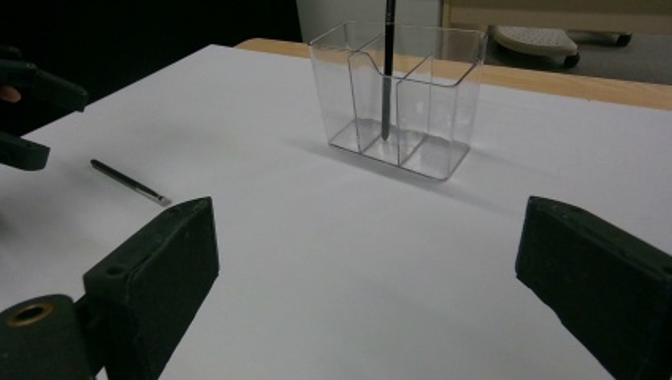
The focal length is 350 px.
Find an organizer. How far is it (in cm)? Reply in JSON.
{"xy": [439, 53], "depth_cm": 27.7}
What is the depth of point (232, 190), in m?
0.314
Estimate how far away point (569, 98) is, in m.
0.345
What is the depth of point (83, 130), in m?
0.453
